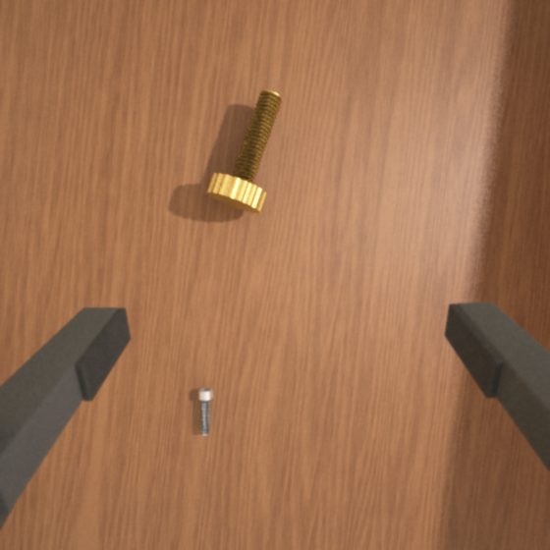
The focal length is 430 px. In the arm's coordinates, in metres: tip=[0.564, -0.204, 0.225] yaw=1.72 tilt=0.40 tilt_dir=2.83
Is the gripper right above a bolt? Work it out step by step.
Bolt: at (248, 159)
Spot straight below the gripper: (228, 276)
Offset right in the image ≈ 0.016 m
Offset up in the image ≈ 0.096 m
Image right, in the arm's axes = (cos(yaw), sin(yaw)) = (cos(1.72), sin(1.72)) = (-0.149, 0.989)
Image up, in the arm's axes = (-sin(yaw), cos(yaw)) = (-0.989, -0.149)
Move = offset right * image right + offset up * image up = 0.016 * (-0.149, 0.989) + 0.096 * (-0.989, -0.149) = (-0.097, 0.002) m
Goal = tip + move = (0.564, -0.204) + (-0.097, 0.002) = (0.467, -0.202) m
Length of the move = sqrt((-0.097)^2 + 0.002^2) = 0.097 m
Lined up (within 0.02 m)? 0.097 >= 0.02, so no
